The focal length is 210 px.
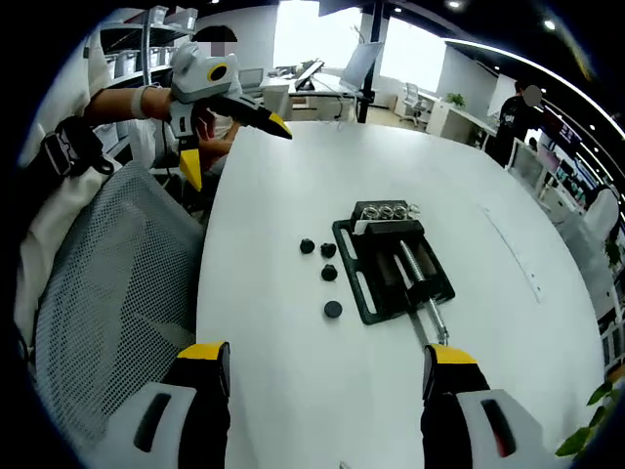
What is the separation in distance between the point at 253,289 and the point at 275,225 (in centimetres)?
10.4

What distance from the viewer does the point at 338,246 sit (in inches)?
10.76

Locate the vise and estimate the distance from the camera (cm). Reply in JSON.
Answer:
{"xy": [391, 258], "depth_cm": 23.9}

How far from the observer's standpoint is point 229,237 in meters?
0.270

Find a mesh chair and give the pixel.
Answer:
(108, 294)

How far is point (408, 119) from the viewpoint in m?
3.476

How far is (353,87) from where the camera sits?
0.627 metres

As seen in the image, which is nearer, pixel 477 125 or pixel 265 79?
pixel 265 79

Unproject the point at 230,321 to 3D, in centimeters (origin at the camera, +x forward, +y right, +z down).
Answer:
(19.9, -9.8, 8.1)

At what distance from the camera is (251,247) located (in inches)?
10.34

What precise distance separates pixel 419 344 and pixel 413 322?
2.7 cm

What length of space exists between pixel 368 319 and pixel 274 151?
1.344ft

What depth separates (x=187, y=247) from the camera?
25.4 centimetres

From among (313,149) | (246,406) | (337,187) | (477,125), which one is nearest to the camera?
(246,406)

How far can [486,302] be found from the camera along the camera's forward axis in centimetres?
23.3

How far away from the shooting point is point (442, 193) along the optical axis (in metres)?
0.394

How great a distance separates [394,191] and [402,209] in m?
0.133

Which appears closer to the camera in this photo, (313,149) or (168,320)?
(168,320)

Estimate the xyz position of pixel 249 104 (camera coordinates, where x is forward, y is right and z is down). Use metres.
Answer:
(0.230, -0.102, -0.204)
